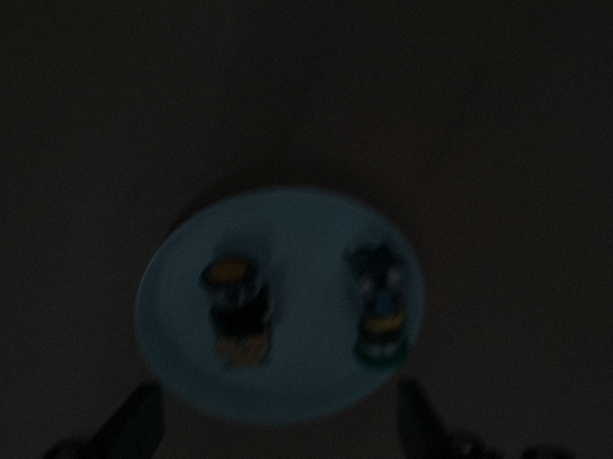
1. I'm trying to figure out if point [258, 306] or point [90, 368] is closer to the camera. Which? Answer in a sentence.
Of the two, point [258, 306] and point [90, 368], the one nearest the camera is point [258, 306].
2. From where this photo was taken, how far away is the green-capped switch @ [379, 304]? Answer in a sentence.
Measured from the camera, the green-capped switch @ [379, 304] is 24 cm away.
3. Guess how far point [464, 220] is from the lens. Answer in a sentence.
The camera sees point [464, 220] at a depth of 26 cm.
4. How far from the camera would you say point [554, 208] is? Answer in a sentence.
Relative to the camera, point [554, 208] sits at a depth of 26 cm.
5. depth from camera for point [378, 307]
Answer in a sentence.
Relative to the camera, point [378, 307] sits at a depth of 24 cm.
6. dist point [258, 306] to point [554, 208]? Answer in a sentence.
The straight-line distance between point [258, 306] and point [554, 208] is 21 cm.
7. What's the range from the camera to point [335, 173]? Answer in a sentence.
From where the picture was taken, point [335, 173] is about 24 cm away.
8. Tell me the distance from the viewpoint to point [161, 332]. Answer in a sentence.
The distance from the camera to point [161, 332] is 26 cm.
